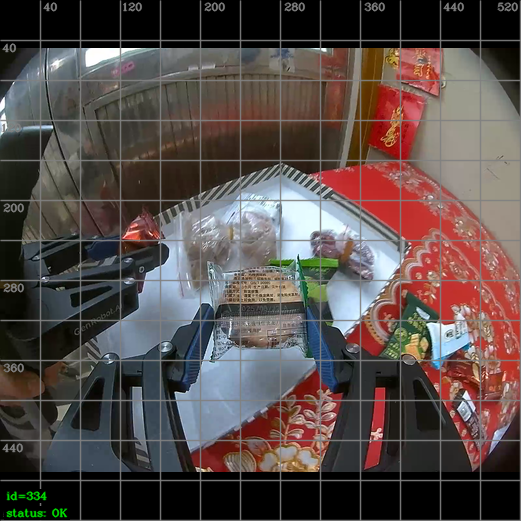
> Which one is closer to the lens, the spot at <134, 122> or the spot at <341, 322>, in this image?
the spot at <341, 322>
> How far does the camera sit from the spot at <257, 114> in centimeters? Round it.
40 cm
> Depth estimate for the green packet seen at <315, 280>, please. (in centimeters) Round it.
16 cm
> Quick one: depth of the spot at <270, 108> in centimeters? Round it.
40 cm
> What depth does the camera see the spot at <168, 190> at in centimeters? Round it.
43 cm
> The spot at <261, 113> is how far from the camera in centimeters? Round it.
40 cm
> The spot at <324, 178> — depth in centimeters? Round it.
33 cm
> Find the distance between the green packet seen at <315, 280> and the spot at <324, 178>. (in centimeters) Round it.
25 cm
